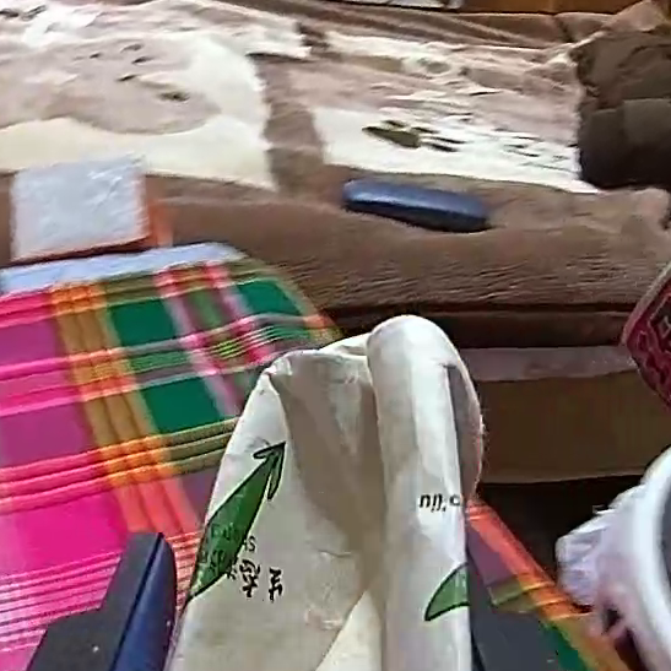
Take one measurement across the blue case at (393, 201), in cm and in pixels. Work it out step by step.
Real size: about 15.2 cm
Endpoints: (341, 192), (491, 218)
Size in pixels = sqrt((491 - 341)^2 + (218 - 192)^2) = 152 px
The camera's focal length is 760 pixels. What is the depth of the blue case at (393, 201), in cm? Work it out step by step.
Depth = focal length * real size / size in pixels = 760 * 15.2 / 152 = 76.0 cm
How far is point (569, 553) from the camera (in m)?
0.36
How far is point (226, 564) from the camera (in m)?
0.10
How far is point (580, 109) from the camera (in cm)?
118.5
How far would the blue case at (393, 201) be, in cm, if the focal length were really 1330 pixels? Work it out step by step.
Depth = focal length * real size / size in pixels = 1330 * 15.2 / 152 = 133.0 cm
